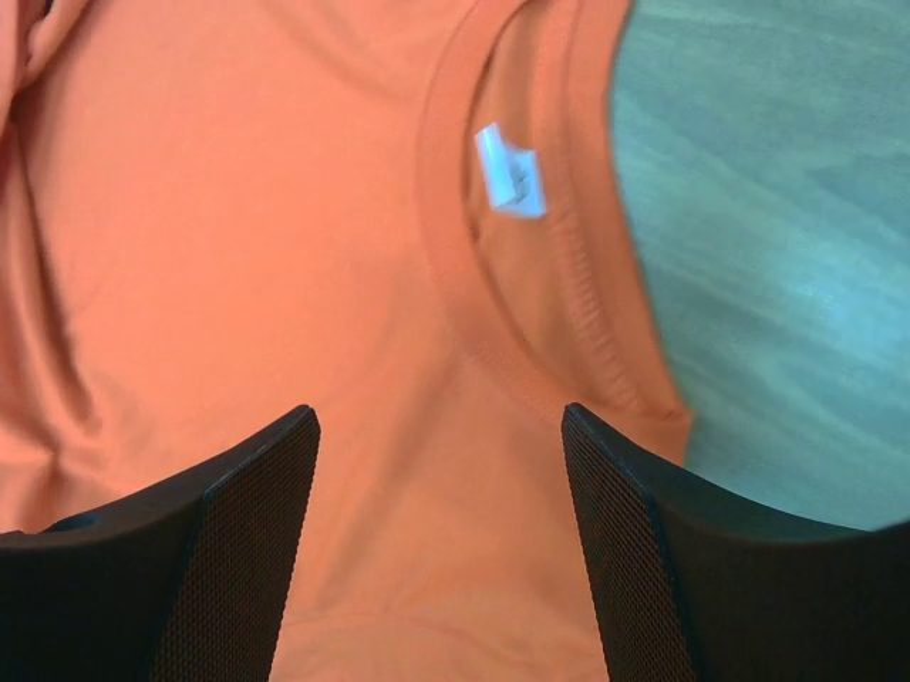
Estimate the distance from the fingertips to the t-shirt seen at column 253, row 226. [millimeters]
The distance separating the t-shirt from the fingertips is 176 mm.
